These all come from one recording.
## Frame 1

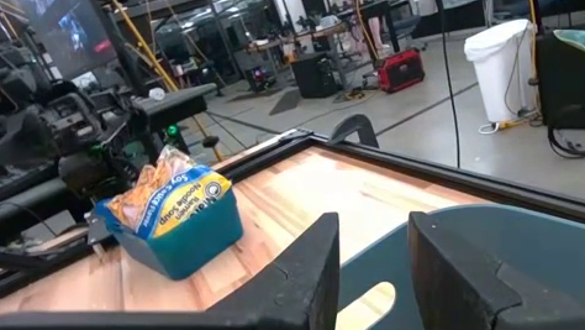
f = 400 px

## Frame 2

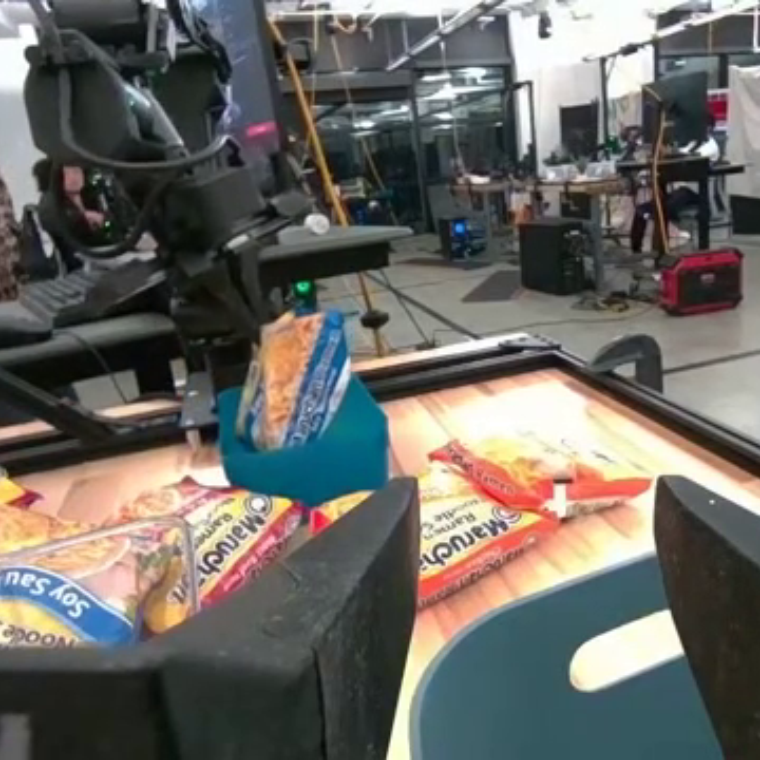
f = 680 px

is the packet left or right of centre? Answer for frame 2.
right
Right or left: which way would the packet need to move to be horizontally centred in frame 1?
right
